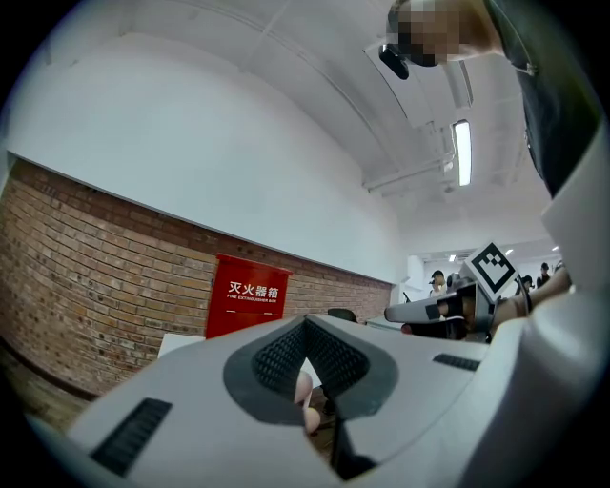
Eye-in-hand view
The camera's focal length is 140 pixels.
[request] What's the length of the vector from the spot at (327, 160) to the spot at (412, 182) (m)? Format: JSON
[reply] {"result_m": 2.05}
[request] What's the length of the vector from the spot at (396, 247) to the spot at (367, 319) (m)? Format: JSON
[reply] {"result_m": 1.83}
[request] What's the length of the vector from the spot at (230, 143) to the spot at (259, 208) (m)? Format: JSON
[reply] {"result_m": 0.52}
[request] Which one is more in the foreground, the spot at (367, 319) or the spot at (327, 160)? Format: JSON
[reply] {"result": "spot at (327, 160)"}
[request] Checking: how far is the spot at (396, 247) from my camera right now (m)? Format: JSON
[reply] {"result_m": 2.97}
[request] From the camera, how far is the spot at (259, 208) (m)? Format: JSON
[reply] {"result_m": 0.94}
